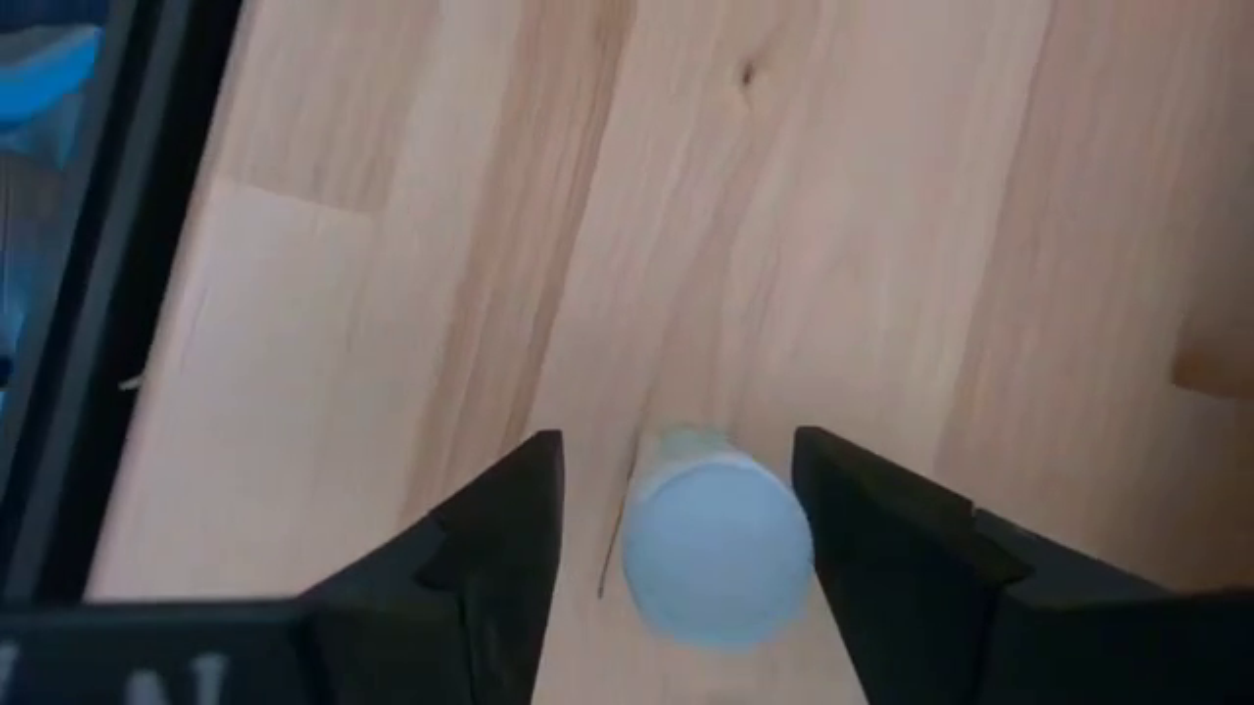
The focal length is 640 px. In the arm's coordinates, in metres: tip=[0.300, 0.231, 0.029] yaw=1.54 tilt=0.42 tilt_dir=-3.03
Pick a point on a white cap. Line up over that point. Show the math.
White cap: pixel (716, 543)
Spot straight below the gripper: (682, 463)
Error right in the picture ≈ 0.004 m
Error up in the picture ≈ -0.009 m
Picture right, in the arm's axes = (cos(yaw), sin(yaw)) = (cos(1.54), sin(1.54)) = (0.031, 1.000)
Picture up, in the arm's axes = (-sin(yaw), cos(yaw)) = (-1.000, 0.031)
Move = error right × picture right + error up × picture up = 0.004 × (0.031, 1.000) + (-0.009) × (-1.000, 0.031) = (0.009, 0.004) m
New position = tip + move = (0.300, 0.231) + (0.009, 0.004) = (0.309, 0.235) m
Length of the move = √(0.009² + 0.004²) = 0.010 m
Lined up to begin with (within 0.02 m)? 0.010 < 0.02, so yes
